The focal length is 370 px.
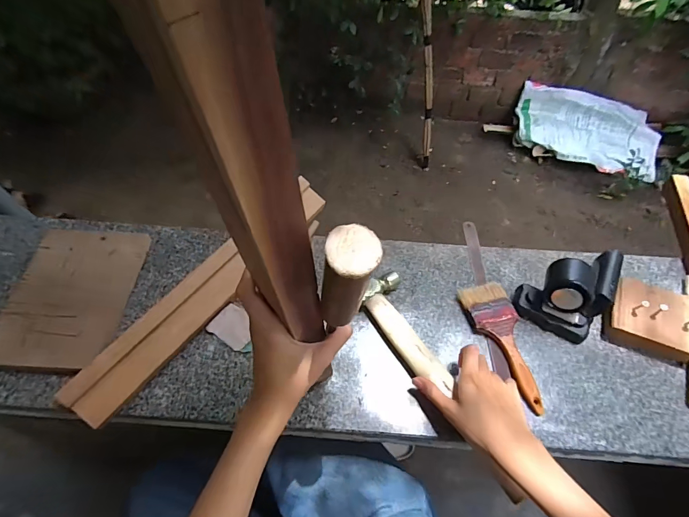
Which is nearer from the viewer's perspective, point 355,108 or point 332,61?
point 332,61

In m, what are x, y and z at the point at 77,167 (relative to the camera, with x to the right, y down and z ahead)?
(-1.360, -0.461, 1.905)

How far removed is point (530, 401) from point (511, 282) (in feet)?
0.594

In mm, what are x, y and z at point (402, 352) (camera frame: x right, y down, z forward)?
(78, 126, 505)

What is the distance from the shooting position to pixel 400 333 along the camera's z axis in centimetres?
51.4

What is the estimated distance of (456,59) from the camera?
2.023 meters

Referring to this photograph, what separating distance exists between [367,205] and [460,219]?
501 millimetres

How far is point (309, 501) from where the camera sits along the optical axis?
0.500m

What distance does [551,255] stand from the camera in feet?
2.021

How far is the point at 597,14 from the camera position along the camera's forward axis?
182.6 cm

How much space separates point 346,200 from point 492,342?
61.54 inches

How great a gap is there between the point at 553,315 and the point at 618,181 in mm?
1810

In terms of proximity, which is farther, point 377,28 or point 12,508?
point 377,28

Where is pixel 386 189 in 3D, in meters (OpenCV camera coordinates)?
(0.231, -0.374, 2.039)

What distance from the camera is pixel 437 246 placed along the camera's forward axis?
24.66 inches

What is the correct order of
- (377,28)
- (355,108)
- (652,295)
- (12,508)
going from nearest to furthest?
(652,295) < (12,508) < (377,28) < (355,108)

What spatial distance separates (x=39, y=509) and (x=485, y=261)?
46.69 inches

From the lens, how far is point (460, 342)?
0.533 meters

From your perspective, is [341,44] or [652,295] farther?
[341,44]

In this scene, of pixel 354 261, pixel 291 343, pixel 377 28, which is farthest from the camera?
pixel 377 28

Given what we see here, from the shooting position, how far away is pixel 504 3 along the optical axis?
73.33 inches

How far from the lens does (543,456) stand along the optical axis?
372 millimetres

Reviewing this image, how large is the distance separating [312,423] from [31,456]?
36.52 inches
